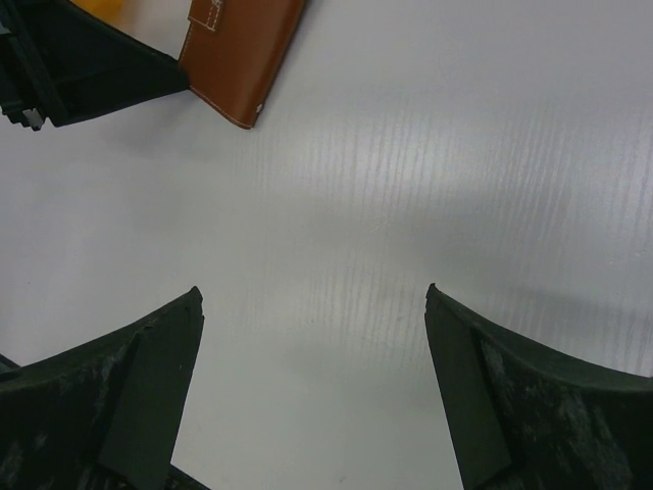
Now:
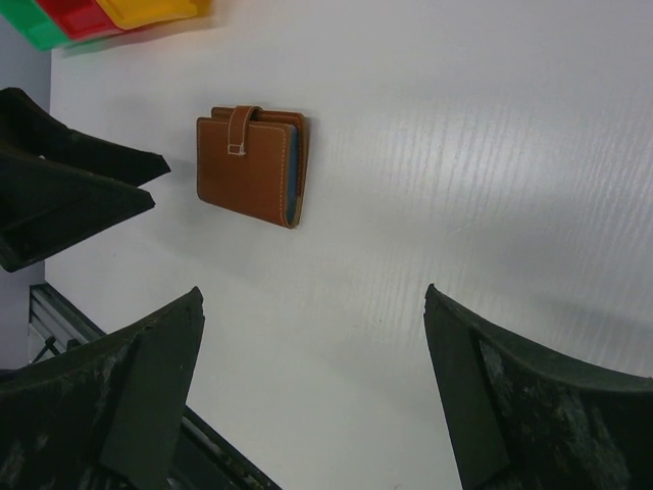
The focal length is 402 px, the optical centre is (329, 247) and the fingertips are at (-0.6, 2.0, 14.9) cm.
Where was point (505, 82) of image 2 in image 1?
[406, 89]
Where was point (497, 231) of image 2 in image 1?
[410, 226]
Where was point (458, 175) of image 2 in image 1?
[372, 176]
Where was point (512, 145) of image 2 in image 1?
[417, 146]
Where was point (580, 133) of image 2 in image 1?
[472, 133]
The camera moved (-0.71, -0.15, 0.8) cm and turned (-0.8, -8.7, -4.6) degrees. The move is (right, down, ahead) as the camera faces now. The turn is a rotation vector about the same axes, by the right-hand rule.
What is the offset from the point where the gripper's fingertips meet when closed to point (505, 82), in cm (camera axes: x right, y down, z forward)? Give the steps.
Match in image 1: (406, 89)
Lens distortion: small, but there's too little parallax to triangulate reliably
Depth ≈ 19.9 cm
Right of the camera ≈ 8.8 cm
Down from the camera ≈ -8.3 cm
From the fingertips = (right, down, depth) − fingertips = (8.8, -8.3, 19.9) − (-0.6, 2.0, 14.9) = (9.4, -10.3, 5.0) cm
Is that point where the fingertips would close? no
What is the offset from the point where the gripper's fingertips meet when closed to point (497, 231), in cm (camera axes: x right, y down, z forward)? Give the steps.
Match in image 1: (410, 226)
Lens distortion: small
With the camera's turn undone = (410, 226) rotated by (0.8, 8.7, 4.6) degrees = (478, 229)
Disparity in x = 478 − 497 = -19 px
Pixels from centre = 478 − 329 = 149 px
Depth = (focal length × move right − pixels from centre × move ahead) / disparity = (402 × (-0.71) − 149 × 0.8) / (-19) = (-285.42 − 119.2) / (-19) = -404.62 / (-19) = 21.3 cm
Right of the camera = (x − centre x) × depth / focal length = (497 − 329) × 21.3 / 402 = 8.9 cm
Down from the camera = (y − centre y) × depth / focal length = (231 − 247) × 21.3 / 402 = -0.8 cm
From the fingertips = (right, down, depth) − fingertips = (8.9, -0.8, 21.3) − (-0.6, 2.0, 14.9) = (9.5, -2.8, 6.4) cm
Is that point where the fingertips would close? no
